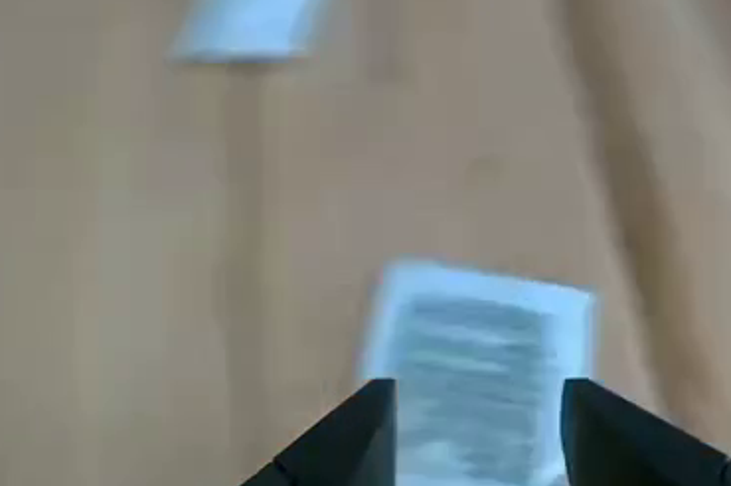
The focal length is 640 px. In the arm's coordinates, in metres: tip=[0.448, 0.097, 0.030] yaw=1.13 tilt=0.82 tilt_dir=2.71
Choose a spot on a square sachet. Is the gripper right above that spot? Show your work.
Square sachet: at (473, 392)
Going straight down, the gripper lands at: (474, 448)
Error right in the image: about -0.001 m
Error up in the image: about 0.013 m
Image right, in the arm's axes = (cos(yaw), sin(yaw)) = (cos(1.13), sin(1.13)) = (0.427, 0.904)
Image up, in the arm's axes = (-sin(yaw), cos(yaw)) = (-0.904, 0.427)
Move = error right * image right + error up * image up = -0.001 * (0.427, 0.904) + 0.013 * (-0.904, 0.427) = (-0.012, 0.005) m
Target = tip + move = (0.448, 0.097) + (-0.012, 0.005) = (0.436, 0.102) m
Distance to move = sqrt((-0.012)^2 + 0.005^2) = 0.013 m
Lined up (within 0.02 m)? 0.013 < 0.02, so yes
